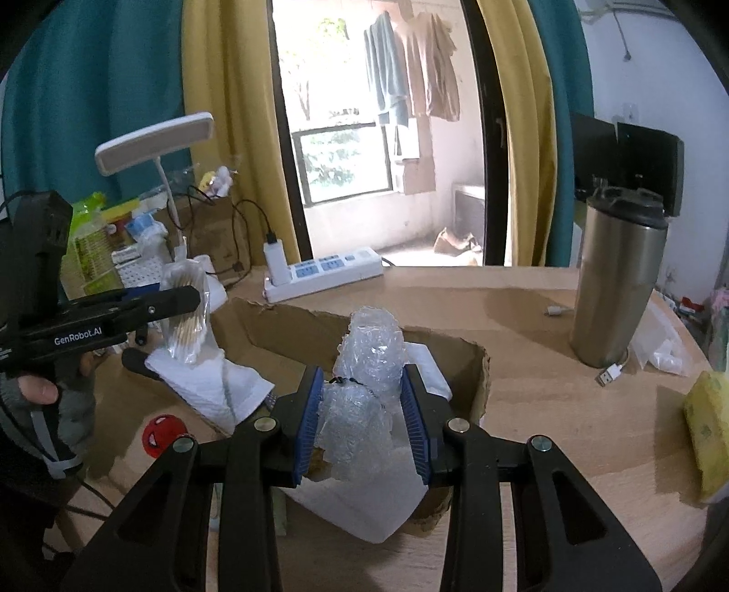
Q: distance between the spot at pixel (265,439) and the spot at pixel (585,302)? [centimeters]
27.4
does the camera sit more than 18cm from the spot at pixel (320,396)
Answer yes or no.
No.
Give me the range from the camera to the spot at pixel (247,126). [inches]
18.7
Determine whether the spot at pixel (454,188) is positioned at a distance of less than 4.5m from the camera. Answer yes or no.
Yes.
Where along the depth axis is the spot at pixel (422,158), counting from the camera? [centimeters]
217.7
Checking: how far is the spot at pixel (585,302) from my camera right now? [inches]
7.9
